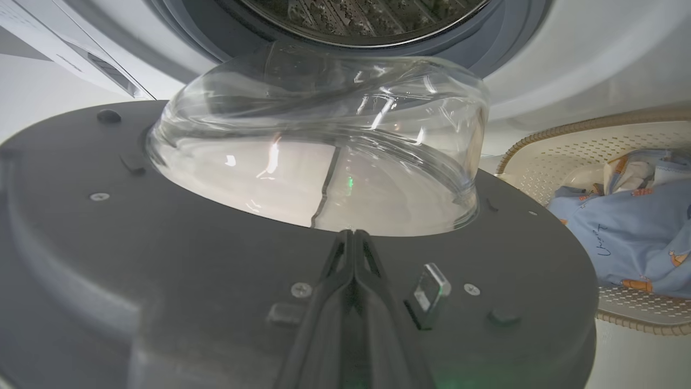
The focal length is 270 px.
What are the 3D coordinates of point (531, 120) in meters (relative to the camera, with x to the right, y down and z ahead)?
(0.245, -0.098, 0.344)

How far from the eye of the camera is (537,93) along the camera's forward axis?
271 millimetres

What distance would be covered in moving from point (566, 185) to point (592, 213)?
0.112m

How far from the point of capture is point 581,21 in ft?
0.528

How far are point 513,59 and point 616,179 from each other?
0.870ft

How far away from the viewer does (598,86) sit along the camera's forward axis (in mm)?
231

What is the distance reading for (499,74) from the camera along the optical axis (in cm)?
25.7

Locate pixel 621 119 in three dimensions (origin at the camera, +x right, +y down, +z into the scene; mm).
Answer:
(304, -83, 278)

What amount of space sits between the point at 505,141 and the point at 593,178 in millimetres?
139

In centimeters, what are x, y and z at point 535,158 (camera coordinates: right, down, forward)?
(29.8, -5.7, 41.0)

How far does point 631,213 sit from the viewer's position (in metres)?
0.300

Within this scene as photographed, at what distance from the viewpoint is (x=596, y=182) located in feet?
1.306

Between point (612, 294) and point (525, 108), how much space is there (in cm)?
26.3

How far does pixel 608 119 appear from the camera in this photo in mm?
287

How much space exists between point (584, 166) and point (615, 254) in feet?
0.474

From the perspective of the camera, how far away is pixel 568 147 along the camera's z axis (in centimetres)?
36.8

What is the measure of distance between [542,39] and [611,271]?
12.72 inches

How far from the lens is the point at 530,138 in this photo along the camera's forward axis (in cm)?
38.7
